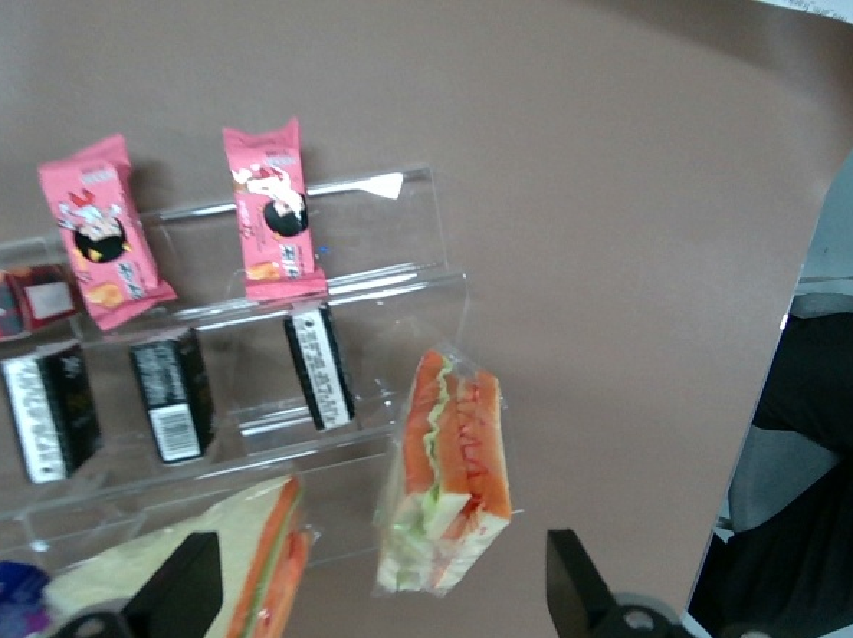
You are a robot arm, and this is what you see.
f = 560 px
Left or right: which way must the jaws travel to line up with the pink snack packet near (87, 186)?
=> Left
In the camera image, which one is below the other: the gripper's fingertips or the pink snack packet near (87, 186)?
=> The gripper's fingertips
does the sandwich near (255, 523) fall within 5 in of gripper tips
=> No
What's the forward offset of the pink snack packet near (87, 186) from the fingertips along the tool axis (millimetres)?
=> Roughly 228 mm
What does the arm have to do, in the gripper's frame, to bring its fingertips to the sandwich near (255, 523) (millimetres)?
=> 80 mm left, 58 mm down, 130 mm forward
